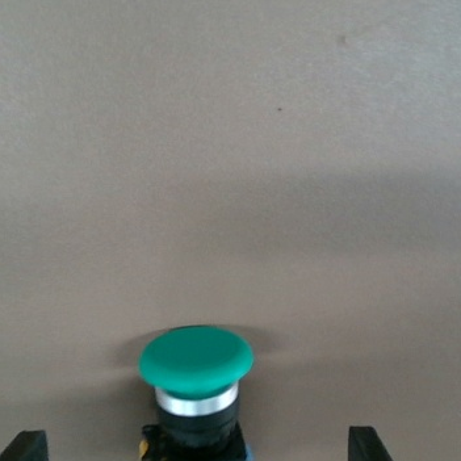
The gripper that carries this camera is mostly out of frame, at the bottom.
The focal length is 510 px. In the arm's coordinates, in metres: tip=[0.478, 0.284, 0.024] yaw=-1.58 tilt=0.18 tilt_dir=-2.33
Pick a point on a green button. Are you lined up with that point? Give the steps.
Green button: pixel (195, 378)
Spot straight below the gripper: (200, 427)
Gap right in the image: about -0.001 m
Gap up in the image: about 0.019 m
Image right, in the arm's axes = (cos(yaw), sin(yaw)) = (cos(-1.58), sin(-1.58)) = (-0.009, -1.000)
Image up, in the arm's axes = (-sin(yaw), cos(yaw)) = (1.000, -0.009)
Move = gap right * image right + gap up * image up = -0.001 * (-0.009, -1.000) + 0.019 * (1.000, -0.009) = (0.019, 0.001) m
Goal = tip + move = (0.478, 0.284) + (0.019, 0.001) = (0.497, 0.285) m
Length of the move = sqrt(0.019^2 + 0.001^2) = 0.019 m
Lined up (within 0.02 m)? 0.019 < 0.02, so yes
